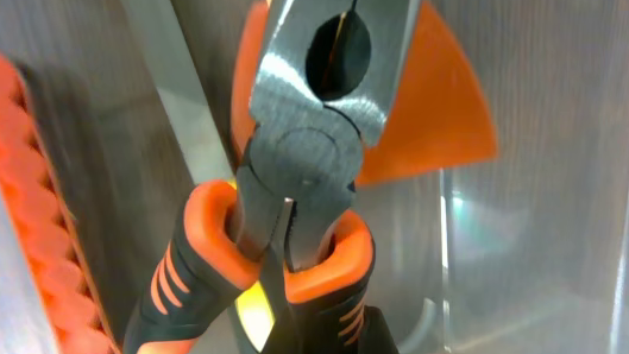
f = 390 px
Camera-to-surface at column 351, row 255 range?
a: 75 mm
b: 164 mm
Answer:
a
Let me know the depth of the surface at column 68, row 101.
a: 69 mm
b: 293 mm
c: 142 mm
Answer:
c
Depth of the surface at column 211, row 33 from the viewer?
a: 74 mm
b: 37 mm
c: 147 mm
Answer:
c
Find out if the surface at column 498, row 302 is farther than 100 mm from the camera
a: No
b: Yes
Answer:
b
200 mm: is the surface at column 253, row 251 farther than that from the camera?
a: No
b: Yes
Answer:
a
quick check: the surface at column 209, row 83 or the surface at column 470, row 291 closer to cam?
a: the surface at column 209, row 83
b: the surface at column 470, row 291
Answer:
a
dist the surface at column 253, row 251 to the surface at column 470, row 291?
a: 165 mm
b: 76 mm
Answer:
a
